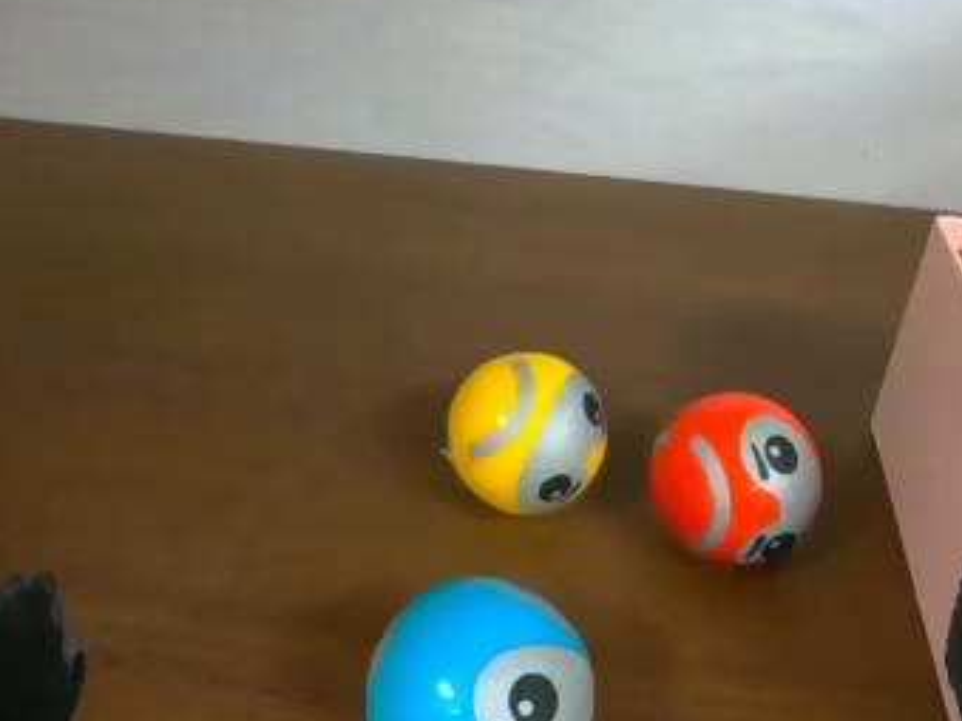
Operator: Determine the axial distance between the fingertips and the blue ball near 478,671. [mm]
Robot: Roughly 86mm.
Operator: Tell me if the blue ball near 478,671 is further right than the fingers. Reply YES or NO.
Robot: NO.
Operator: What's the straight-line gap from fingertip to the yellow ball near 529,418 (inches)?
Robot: Estimated at 8.8in.
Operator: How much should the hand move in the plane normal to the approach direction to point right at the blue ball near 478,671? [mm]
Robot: It's 10mm left and 106mm down in the gripper's frame.
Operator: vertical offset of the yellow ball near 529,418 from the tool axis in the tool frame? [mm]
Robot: The gripper should go 108mm down.
